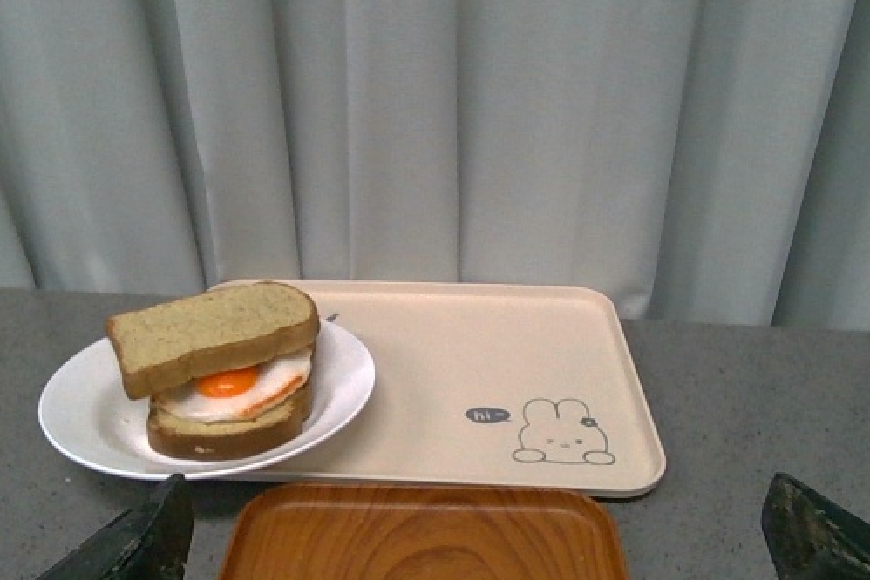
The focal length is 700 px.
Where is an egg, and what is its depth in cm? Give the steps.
Position in the image: (229, 396)
Endpoints: (171, 414), (307, 375)
Size in pixels = √((307 - 171)² + (414 - 375)²) = 141 px
True size ≈ 9.3 cm
Depth = focal length × true size / size in pixels = 700 × 9.3 / 141 = 46.2 cm
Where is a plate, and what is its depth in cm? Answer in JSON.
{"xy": [89, 422], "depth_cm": 46.9}
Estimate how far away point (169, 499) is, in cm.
9.0
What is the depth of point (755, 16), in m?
0.504
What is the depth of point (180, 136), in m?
0.604
